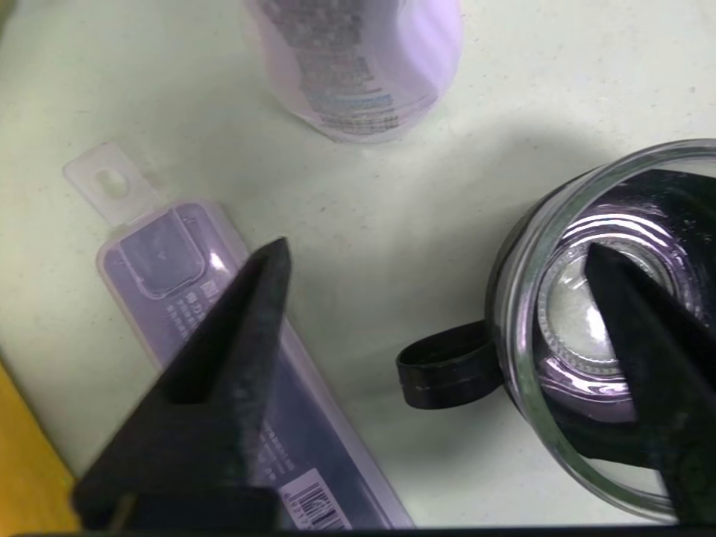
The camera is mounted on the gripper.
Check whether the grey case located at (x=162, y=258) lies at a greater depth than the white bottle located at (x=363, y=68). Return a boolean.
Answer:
true
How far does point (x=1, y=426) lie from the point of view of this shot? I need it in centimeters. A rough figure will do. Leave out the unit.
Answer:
14
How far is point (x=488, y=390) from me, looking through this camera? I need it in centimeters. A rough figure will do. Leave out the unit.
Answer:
11
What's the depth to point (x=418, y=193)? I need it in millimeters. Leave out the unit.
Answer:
141
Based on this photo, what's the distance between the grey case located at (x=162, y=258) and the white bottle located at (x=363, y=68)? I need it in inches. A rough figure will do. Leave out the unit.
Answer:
3
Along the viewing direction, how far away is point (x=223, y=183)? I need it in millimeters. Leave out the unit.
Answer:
146
